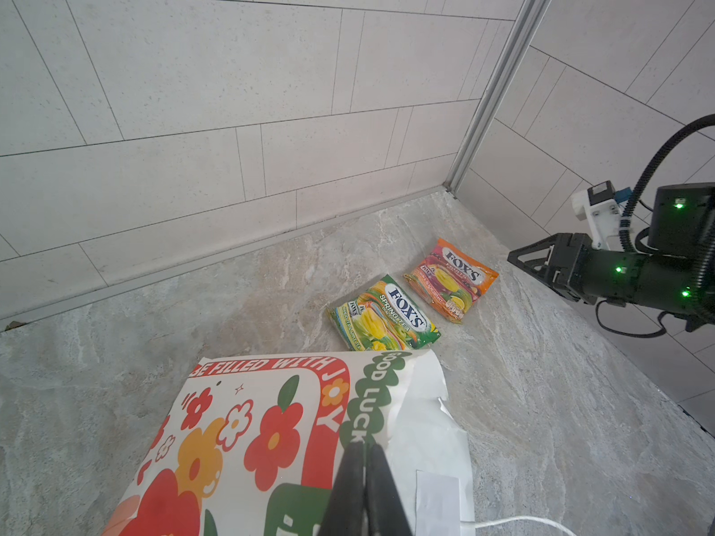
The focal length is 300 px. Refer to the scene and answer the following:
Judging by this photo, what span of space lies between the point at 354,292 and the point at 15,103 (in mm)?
446

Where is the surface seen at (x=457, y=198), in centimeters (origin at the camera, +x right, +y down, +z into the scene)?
(28.1, -18.0, 85.2)

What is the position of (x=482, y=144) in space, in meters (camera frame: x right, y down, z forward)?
(0.309, -0.281, 0.751)

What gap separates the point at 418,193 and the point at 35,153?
67.3 cm

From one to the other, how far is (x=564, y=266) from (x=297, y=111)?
1.418ft

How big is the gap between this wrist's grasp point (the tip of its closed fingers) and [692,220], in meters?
0.39

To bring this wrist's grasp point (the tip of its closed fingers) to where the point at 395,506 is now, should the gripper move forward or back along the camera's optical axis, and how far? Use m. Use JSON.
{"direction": "back", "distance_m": 0.031}

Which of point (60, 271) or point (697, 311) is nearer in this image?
point (697, 311)

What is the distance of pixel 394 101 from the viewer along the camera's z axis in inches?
22.41

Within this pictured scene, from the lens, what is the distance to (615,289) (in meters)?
0.35

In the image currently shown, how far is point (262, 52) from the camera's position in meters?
0.40

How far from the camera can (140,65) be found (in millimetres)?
343

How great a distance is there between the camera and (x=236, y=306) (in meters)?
0.48

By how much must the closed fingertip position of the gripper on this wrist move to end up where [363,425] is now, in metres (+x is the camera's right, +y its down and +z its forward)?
(0.002, -0.010, 0.002)

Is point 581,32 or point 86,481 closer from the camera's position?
point 86,481

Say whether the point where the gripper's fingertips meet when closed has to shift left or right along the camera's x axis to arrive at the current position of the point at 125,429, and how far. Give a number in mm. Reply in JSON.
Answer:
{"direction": "left", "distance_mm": 277}

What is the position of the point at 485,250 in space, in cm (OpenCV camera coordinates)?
(28.8, -3.4, 67.2)

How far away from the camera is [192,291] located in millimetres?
478

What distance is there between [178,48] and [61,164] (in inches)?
7.28

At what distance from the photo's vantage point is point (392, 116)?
1.934ft

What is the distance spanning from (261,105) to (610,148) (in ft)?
2.01

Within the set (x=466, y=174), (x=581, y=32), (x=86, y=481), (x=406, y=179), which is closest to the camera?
(x=86, y=481)

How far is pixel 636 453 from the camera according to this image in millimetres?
443

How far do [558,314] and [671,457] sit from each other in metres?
0.25

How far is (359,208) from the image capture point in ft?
2.32

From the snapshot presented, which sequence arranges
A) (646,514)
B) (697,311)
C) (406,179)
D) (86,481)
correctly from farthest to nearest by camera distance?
(406,179)
(646,514)
(86,481)
(697,311)
